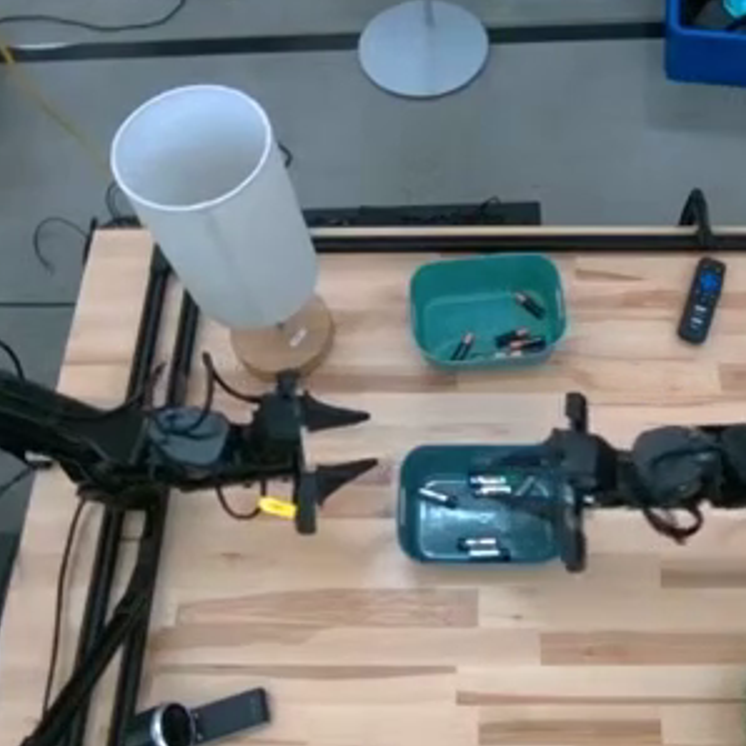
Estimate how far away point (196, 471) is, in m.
0.787
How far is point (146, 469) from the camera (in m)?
0.819
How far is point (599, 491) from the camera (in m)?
0.753
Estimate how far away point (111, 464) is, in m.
0.807
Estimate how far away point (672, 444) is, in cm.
72.9
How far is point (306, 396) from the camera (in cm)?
90.1
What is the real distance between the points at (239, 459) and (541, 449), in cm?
31.9
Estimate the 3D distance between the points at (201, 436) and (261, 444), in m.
0.074
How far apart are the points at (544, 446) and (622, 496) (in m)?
0.098
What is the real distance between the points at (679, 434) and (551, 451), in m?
0.160
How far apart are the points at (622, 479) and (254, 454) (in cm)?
38.2
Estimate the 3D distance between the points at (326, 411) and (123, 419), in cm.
20.9
